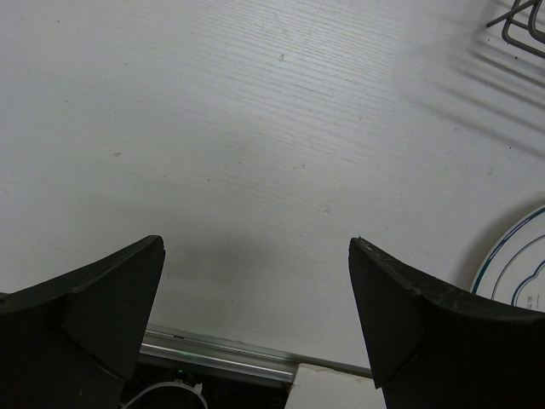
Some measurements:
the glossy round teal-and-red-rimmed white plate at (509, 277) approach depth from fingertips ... 61 mm
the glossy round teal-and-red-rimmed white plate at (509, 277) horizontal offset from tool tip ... 225 mm to the right
